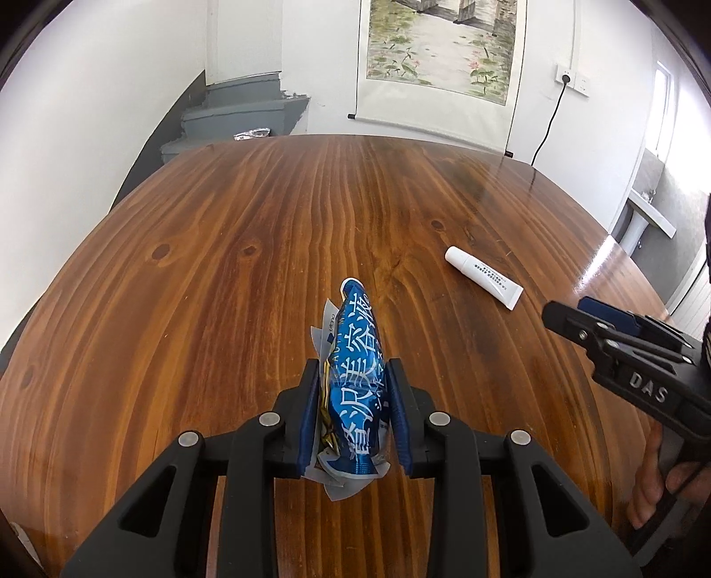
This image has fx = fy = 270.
- Pixel [146, 146] or pixel [419, 246], farther from camera?
- Pixel [146, 146]
- What's the camera's distance to pixel [415, 460]?
- 6.5 cm
- How far does the camera sit from pixel [360, 293]?
- 12.0 cm
